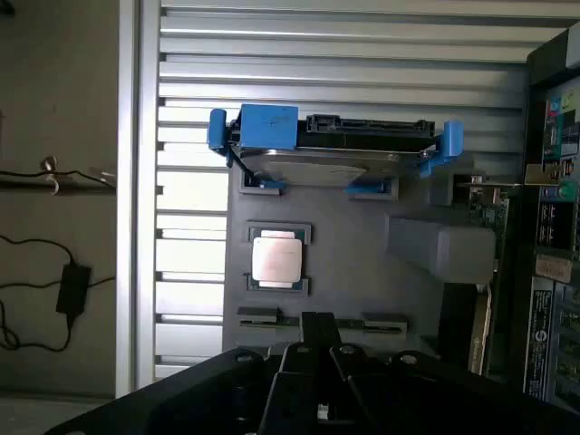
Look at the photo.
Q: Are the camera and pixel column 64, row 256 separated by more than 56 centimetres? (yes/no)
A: Yes.
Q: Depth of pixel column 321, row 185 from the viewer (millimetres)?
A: Around 301 millimetres.
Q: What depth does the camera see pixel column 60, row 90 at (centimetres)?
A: Around 123.3 centimetres.
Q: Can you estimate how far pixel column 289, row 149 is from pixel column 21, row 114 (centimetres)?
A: Around 147.5 centimetres.
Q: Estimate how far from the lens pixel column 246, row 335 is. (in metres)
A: Around 0.323 metres.
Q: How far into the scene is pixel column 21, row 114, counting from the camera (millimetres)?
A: Around 1243 millimetres.
